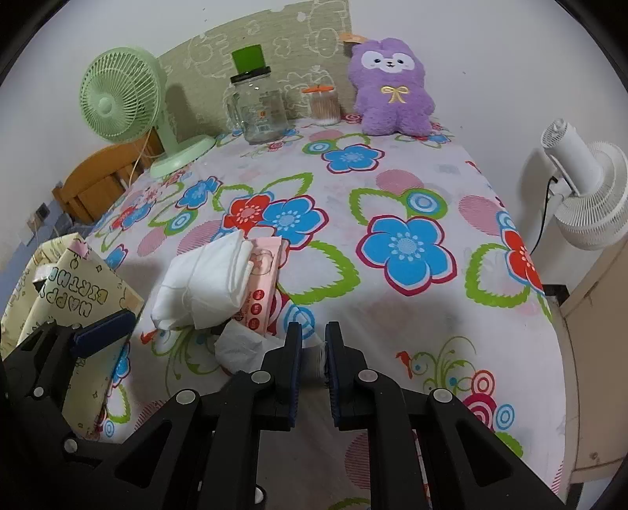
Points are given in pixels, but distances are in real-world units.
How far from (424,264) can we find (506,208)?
0.609 m

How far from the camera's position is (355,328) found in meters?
0.146

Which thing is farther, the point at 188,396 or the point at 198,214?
the point at 198,214

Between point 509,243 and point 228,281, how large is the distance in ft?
0.758

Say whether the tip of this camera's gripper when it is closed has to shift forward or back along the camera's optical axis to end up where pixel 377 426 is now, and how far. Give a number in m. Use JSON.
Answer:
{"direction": "back", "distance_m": 0.074}

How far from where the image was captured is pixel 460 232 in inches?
7.08

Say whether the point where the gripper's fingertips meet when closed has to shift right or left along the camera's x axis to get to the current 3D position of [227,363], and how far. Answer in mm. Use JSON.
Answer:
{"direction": "left", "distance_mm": 51}

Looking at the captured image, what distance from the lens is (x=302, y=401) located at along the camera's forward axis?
0.402 feet

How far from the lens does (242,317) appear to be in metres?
0.156

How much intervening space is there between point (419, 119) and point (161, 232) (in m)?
0.407

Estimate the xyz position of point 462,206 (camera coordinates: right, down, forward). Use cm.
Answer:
(14.9, -6.1, 20.0)

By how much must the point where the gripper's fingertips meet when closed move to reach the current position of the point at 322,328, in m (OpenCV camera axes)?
(0.006, 0.002, 0.021)

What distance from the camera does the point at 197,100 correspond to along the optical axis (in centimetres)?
43.8

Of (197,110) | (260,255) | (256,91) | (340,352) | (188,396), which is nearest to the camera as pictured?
(188,396)

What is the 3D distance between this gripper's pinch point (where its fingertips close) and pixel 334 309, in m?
0.033

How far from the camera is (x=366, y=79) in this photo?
29.5 centimetres

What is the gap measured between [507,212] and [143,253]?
41.7 cm

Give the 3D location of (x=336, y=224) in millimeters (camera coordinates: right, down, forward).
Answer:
(21, -39, 210)

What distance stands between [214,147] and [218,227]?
32.1 cm

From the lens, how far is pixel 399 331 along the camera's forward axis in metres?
0.139

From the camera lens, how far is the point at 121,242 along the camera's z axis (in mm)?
279

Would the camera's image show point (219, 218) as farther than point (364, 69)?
No

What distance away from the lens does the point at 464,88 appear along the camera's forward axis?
32.2 centimetres

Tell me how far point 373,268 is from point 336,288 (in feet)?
0.103

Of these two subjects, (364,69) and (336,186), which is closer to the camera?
(336,186)

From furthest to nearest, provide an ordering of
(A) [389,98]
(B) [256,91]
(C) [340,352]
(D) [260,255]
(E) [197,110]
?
(E) [197,110]
(B) [256,91]
(A) [389,98]
(D) [260,255]
(C) [340,352]

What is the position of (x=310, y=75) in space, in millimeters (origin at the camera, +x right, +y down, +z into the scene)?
(-3, -400, 381)
